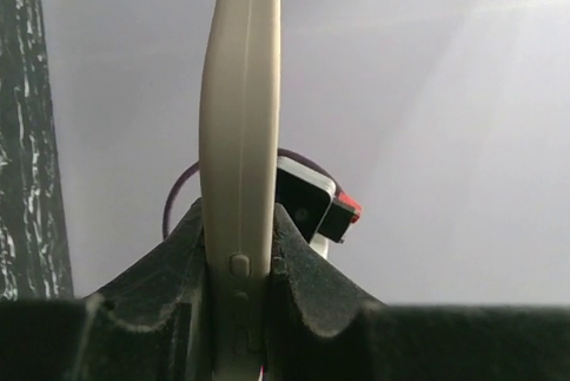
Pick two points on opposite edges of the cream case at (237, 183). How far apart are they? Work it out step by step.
True size ≈ 1.2 cm
Edges: (200, 182), (274, 185)
Size in the image = √((274 - 200)² + (185 - 182)²) = 74 px
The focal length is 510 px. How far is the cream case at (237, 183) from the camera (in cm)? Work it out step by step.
Distance from the camera = focal length · true size / size in the image = 510 · 1.2 / 74 = 8.3 cm
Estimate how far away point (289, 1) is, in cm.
87.7
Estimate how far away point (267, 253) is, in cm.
9.2
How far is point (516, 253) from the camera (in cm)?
82.5
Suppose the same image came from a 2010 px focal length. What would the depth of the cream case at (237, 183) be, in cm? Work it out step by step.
Distance from the camera = focal length · true size / size in the image = 2010 · 1.2 / 74 = 32.6 cm
